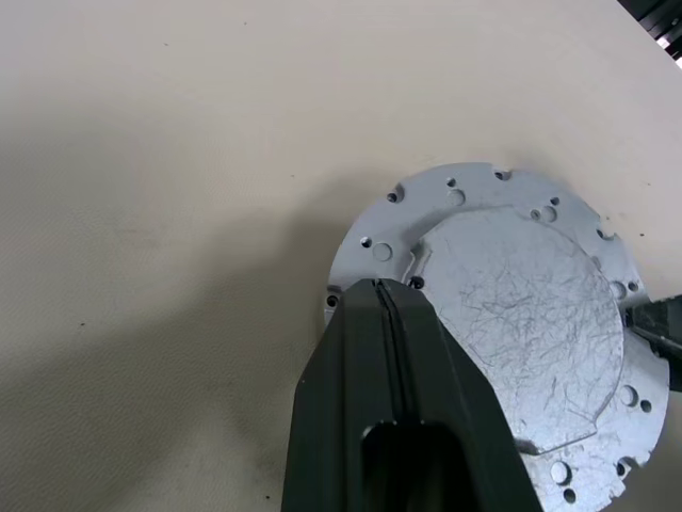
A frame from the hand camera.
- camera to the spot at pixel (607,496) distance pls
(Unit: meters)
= 0.097
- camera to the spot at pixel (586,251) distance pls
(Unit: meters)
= 0.118
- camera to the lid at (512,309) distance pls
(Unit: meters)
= 0.103
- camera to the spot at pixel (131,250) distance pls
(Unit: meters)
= 0.117
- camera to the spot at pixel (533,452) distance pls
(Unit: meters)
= 0.096
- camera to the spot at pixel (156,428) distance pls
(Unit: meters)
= 0.102
